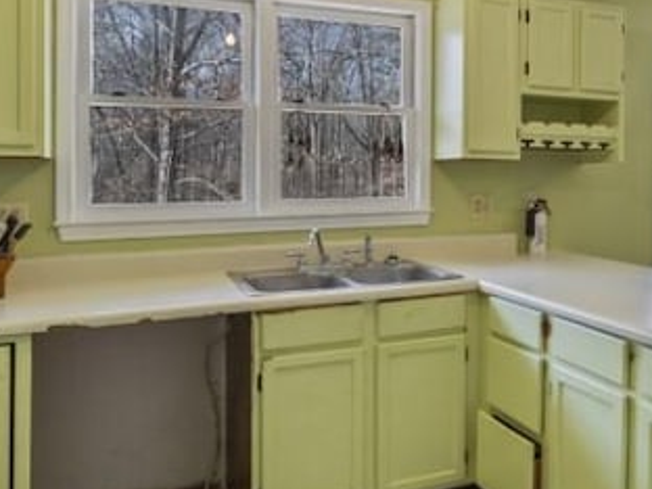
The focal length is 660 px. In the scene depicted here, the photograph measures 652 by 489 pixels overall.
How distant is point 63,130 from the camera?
2.63 meters

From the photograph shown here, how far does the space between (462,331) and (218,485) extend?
1.22 meters

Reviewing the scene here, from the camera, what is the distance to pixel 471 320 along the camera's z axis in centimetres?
252

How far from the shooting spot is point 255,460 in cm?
231

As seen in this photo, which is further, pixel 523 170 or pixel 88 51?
pixel 523 170

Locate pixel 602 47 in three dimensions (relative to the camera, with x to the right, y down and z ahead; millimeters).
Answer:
(1317, -937, 2973)

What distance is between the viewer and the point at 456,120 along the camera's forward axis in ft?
9.43

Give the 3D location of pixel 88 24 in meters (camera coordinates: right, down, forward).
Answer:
(-0.91, -0.87, 2.67)

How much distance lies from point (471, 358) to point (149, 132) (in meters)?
1.59

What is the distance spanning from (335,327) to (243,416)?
1.50 feet

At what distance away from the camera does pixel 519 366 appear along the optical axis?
2.29 metres

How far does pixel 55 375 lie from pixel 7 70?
1136 mm

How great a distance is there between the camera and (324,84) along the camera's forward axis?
118 inches

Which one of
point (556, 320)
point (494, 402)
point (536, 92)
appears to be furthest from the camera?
point (536, 92)

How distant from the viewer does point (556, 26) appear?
2900 millimetres

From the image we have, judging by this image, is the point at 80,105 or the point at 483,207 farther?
the point at 483,207

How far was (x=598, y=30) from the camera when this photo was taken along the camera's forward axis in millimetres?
2958

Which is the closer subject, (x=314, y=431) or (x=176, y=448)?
(x=314, y=431)

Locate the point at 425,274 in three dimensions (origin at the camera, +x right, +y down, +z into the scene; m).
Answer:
(0.43, 0.13, 2.79)

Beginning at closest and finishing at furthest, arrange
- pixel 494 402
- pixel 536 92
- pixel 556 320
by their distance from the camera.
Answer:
pixel 556 320
pixel 494 402
pixel 536 92

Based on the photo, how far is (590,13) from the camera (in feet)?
9.64

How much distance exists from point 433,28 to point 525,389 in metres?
1.71

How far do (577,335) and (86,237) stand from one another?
1835 millimetres
